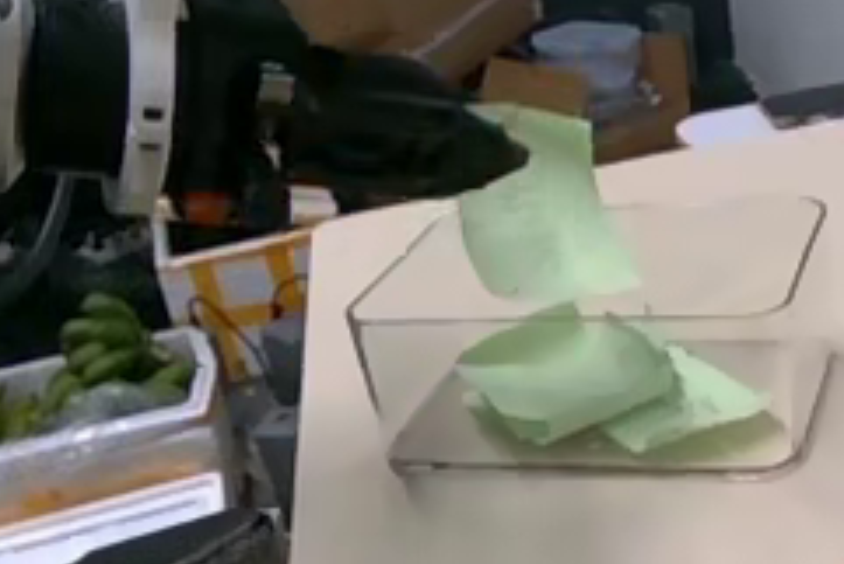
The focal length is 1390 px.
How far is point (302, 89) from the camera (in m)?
0.394
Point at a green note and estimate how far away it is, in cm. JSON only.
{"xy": [541, 232], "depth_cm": 47.7}
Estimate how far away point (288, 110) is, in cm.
39.3
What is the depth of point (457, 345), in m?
0.514
